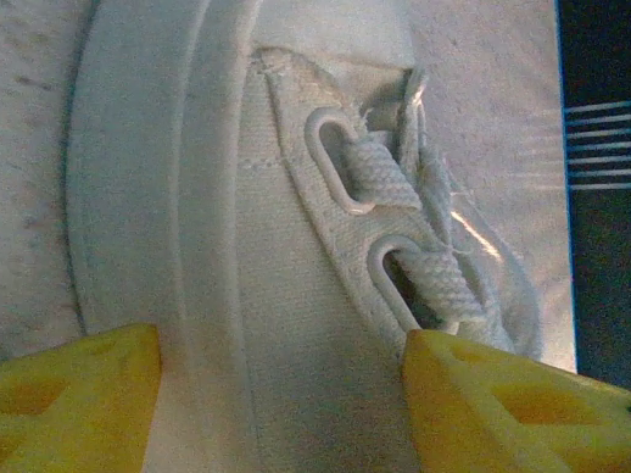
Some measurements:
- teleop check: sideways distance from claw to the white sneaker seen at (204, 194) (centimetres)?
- 1.5 cm left
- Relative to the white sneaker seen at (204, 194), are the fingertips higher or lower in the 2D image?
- lower
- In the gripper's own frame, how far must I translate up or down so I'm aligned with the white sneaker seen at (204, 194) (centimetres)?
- 2.9 cm up
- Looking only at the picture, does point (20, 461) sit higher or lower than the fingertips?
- lower
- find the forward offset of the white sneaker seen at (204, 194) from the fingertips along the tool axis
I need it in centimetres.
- 1.3 cm
